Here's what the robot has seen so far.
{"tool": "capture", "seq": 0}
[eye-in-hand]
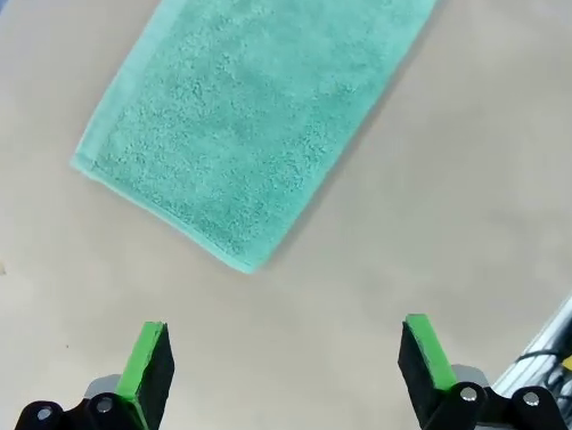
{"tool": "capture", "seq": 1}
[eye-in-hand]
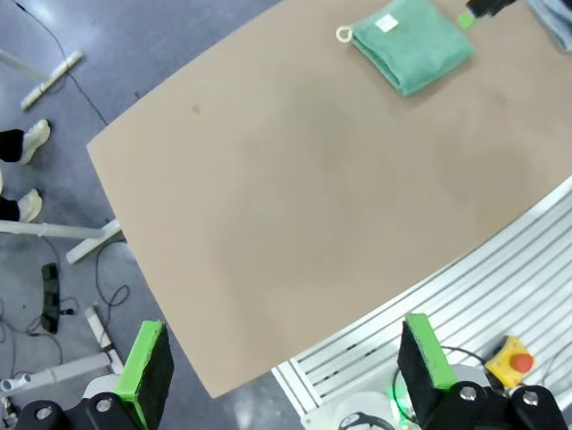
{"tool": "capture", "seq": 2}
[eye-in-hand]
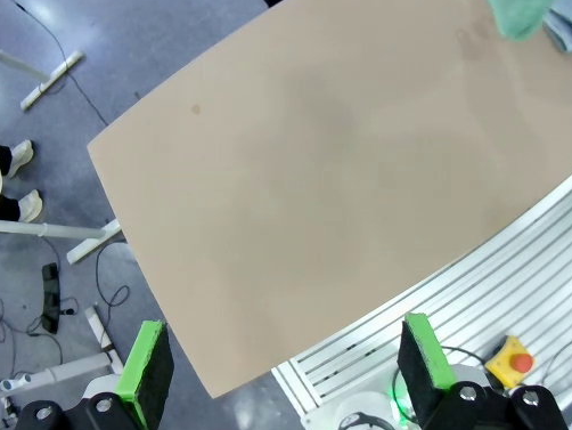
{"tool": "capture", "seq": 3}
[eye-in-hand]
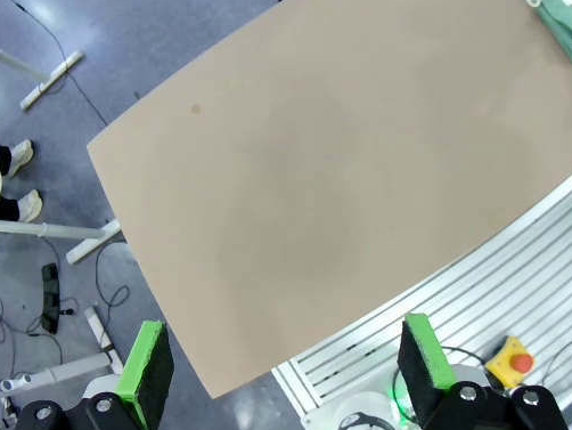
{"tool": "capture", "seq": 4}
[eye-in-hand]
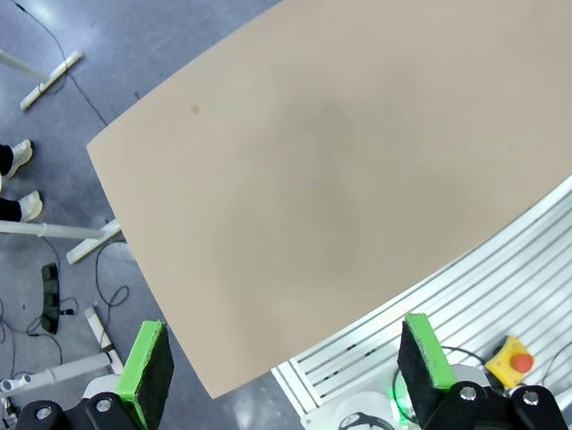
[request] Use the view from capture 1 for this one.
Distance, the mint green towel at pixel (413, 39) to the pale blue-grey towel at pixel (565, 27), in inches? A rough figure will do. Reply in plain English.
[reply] The distance from the mint green towel at pixel (413, 39) to the pale blue-grey towel at pixel (565, 27) is 13 inches.
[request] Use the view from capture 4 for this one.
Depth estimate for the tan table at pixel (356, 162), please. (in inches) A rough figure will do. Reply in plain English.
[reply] The tan table at pixel (356, 162) is at a depth of 28 inches.
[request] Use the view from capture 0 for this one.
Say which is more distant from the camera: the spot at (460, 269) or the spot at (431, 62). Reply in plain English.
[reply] Between the spot at (460, 269) and the spot at (431, 62), the greater distance from the camera belongs to the spot at (460, 269).
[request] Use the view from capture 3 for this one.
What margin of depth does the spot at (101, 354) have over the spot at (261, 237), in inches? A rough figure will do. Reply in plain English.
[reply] The difference in camera distance, the spot at (101, 354) minus the spot at (261, 237), is 36 inches.
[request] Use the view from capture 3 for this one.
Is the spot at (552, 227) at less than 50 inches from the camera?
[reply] Yes
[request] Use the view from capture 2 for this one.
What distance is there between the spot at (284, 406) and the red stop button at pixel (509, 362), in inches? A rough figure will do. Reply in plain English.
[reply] Straight-line distance, the spot at (284, 406) to the red stop button at pixel (509, 362): 44 inches.
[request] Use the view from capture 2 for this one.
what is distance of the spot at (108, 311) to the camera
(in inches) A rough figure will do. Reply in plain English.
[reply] From where the picture was taken, the spot at (108, 311) is about 70 inches away.
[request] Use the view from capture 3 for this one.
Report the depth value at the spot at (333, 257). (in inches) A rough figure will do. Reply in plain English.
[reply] The z-distance from the camera to the spot at (333, 257) is 28 inches.
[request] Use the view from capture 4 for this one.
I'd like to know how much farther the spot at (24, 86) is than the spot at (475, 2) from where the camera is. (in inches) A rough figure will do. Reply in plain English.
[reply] The front-to-back separation from the spot at (475, 2) back to the spot at (24, 86) is 54 inches.
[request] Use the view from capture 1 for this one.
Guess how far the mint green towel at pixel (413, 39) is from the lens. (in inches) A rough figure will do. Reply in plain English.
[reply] The camera depth at the mint green towel at pixel (413, 39) is 28 inches.
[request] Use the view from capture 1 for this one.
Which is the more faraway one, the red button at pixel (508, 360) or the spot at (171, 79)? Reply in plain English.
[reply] Measured from the camera, the farther of the red button at pixel (508, 360) and the spot at (171, 79) is the spot at (171, 79).
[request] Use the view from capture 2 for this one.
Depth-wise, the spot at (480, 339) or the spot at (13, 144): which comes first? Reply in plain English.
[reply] For the spot at (480, 339) versus the spot at (13, 144), closer to the camera is the spot at (480, 339).
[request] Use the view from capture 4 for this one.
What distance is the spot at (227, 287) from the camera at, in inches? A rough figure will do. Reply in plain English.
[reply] In camera coordinates, the spot at (227, 287) has a depth of 29 inches.
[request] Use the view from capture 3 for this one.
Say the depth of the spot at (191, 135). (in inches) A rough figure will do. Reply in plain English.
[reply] The spot at (191, 135) appears at a camera distance of 31 inches.
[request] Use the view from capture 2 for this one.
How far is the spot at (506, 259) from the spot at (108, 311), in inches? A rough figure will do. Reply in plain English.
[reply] Taking depth into account, the spot at (506, 259) and the spot at (108, 311) are 66 inches apart.
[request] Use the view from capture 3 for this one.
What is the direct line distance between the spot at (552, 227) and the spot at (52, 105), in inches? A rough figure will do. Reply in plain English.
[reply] The distance from the spot at (552, 227) to the spot at (52, 105) is 91 inches.
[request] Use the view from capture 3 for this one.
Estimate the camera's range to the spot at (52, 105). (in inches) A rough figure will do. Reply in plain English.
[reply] The distance between the lens and the spot at (52, 105) is 78 inches.
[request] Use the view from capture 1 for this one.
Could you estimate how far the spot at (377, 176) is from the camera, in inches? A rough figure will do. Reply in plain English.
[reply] From where the picture was taken, the spot at (377, 176) is about 27 inches away.
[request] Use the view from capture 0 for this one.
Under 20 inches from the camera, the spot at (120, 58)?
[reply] Yes
